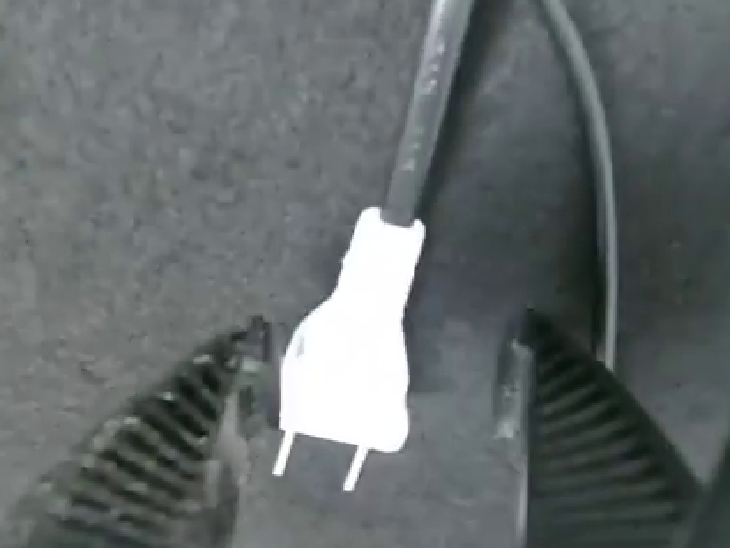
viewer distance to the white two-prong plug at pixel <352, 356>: 4.8 inches
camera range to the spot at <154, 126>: 4.5 inches
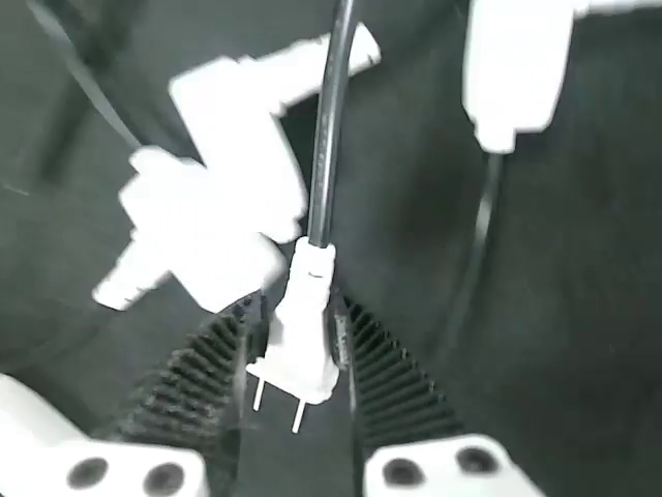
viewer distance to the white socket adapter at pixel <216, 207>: 5.9 inches
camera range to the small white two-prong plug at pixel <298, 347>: 5.0 inches
